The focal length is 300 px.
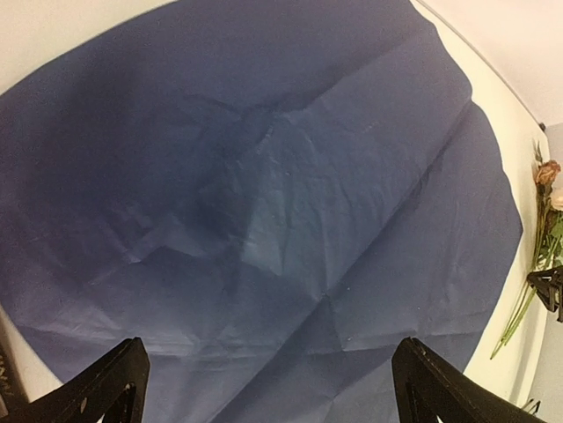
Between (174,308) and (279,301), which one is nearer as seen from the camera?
(174,308)

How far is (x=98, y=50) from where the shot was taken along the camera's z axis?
0.177m

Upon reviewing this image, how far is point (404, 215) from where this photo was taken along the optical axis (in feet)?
0.905

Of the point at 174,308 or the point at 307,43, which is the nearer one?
the point at 174,308

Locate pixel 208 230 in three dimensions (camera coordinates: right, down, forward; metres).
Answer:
(-0.044, 0.016, 0.200)

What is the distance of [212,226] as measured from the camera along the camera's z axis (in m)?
0.201

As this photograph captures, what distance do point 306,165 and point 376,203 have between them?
7.9cm

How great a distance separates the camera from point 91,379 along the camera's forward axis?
2.43 inches

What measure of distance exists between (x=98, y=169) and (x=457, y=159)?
1.263 ft

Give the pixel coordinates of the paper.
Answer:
(264, 176)

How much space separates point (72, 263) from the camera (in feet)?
0.526

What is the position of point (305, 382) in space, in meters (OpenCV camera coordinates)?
(0.026, 0.145, 0.217)

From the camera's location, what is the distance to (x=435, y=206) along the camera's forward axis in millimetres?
299

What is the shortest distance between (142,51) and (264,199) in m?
0.147

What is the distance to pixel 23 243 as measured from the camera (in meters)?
0.147

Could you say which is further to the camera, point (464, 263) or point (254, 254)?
point (464, 263)

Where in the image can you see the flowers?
[541, 220]

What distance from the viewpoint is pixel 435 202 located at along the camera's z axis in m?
0.300

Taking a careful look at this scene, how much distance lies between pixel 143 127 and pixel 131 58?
5.8 centimetres
